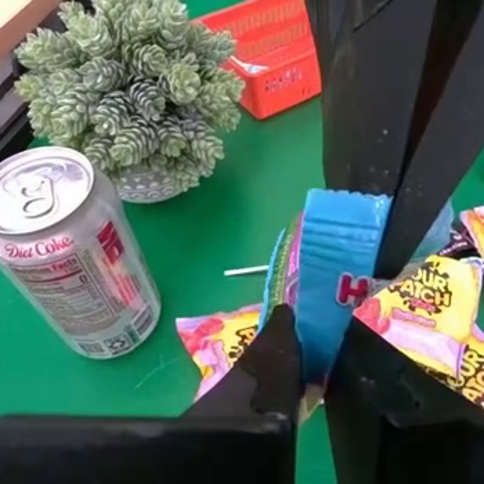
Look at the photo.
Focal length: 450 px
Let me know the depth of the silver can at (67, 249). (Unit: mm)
195

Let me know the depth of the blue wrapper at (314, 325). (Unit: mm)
83

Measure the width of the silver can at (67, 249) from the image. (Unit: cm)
6.2

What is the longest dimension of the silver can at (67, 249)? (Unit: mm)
126

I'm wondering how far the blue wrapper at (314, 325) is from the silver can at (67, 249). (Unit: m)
0.146

